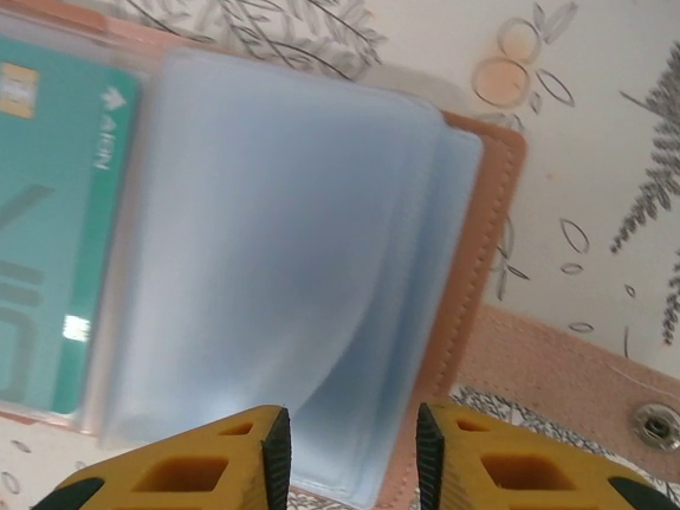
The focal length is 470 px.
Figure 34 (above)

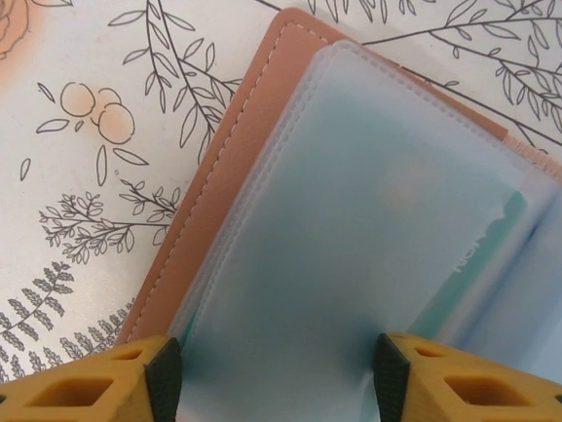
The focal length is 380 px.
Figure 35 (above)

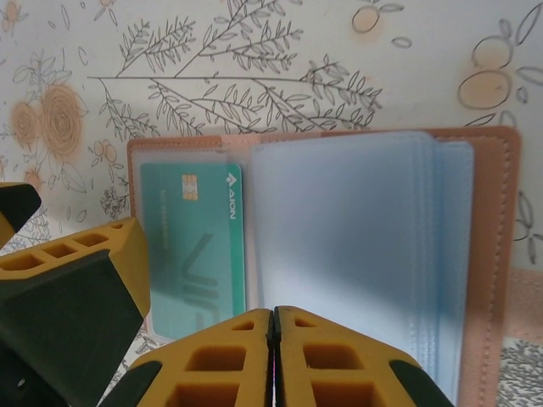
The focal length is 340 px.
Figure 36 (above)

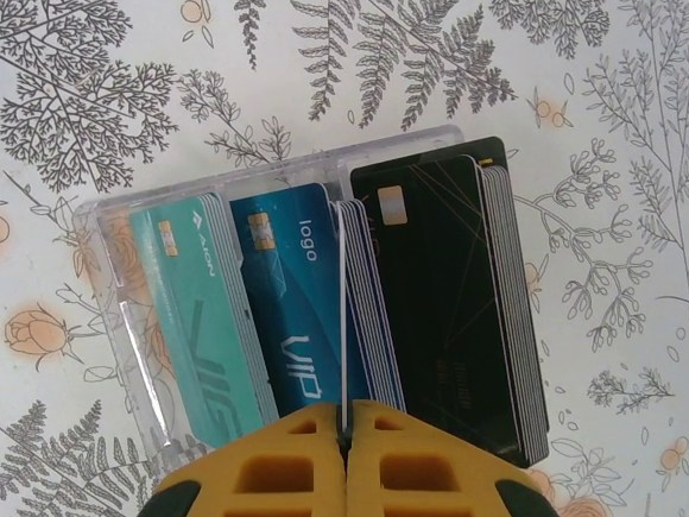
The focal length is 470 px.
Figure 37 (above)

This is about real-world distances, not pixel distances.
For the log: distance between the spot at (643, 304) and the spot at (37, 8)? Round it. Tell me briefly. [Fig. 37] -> Close to 28 cm.
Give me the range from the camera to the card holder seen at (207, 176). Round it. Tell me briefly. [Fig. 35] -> About 9 cm.
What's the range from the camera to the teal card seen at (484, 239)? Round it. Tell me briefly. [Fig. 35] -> Maybe 9 cm.
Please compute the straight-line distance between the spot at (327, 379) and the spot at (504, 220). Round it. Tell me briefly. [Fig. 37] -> Estimated: 7 cm.
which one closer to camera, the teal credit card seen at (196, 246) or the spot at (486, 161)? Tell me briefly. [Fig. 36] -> Should be the spot at (486, 161).
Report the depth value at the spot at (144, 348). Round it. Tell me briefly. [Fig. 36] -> Close to 19 cm.
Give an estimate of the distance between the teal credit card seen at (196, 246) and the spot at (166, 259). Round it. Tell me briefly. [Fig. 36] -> It comes to 2 cm.
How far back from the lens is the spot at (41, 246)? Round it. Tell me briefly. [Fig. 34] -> Approximately 11 cm.
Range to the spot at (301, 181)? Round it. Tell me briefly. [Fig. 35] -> Around 8 cm.
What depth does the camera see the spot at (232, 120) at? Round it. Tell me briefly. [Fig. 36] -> Estimated at 14 cm.
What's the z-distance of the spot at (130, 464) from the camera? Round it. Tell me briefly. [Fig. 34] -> 7 cm from the camera.
